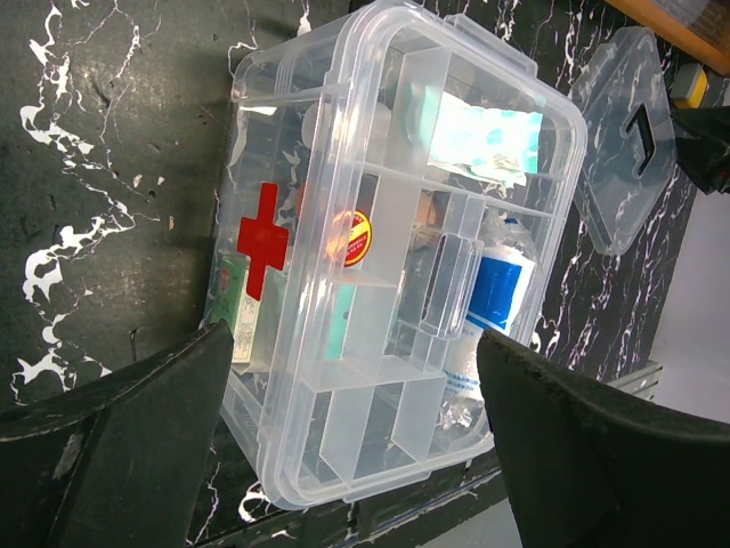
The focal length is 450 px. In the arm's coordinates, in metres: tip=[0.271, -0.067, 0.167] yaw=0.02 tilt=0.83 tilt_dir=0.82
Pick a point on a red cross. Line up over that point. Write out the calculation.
Red cross: at (262, 240)
Where the gripper would land: (304, 306)
Offset right in the image ≈ 0.010 m, ignoring height (the point only appears left of the landing spot because of the viewpoint)
Offset up in the image ≈ 0.014 m
Image right, in the arm's axes = (cos(yaw), sin(yaw)) = (cos(0.02), sin(0.02)) = (1.000, 0.020)
Image up, in the arm's axes = (-sin(yaw), cos(yaw)) = (-0.020, 1.000)
Move = offset right × image right + offset up × image up = 0.010 × (1.000, 0.020) + 0.014 × (-0.020, 1.000) = (0.010, 0.014) m
Target = tip + move = (0.271, -0.067) + (0.010, 0.014) = (0.281, -0.053) m
Distance to move = √(0.010² + 0.014²) = 0.017 m
Already lined up (within 0.02 m)? 0.017 < 0.02, so yes
